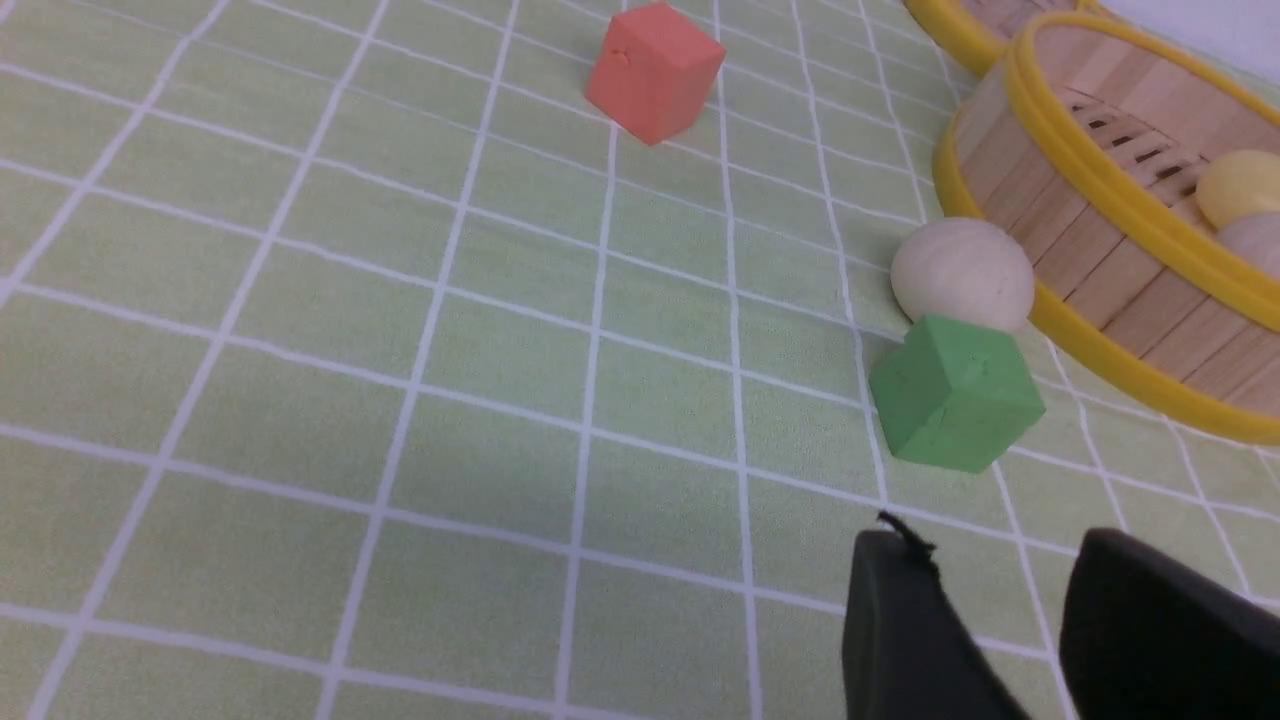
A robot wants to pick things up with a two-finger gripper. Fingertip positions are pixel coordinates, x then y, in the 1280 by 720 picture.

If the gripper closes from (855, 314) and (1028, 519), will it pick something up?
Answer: Yes

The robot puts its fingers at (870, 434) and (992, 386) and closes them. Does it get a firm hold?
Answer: Yes

